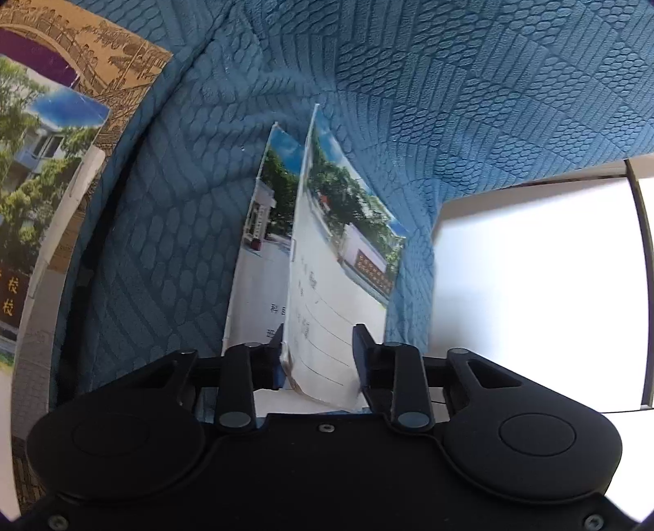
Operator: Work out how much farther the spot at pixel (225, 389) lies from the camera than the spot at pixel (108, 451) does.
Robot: 3.1cm
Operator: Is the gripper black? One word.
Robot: Yes
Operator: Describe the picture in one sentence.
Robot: A black two-fingered gripper is around a folded paper booklet printed with outdoor scenes, in front of a blue textured fabric.
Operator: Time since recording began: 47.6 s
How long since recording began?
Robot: It has been 47.6 s since recording began.
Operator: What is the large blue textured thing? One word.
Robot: Fabric
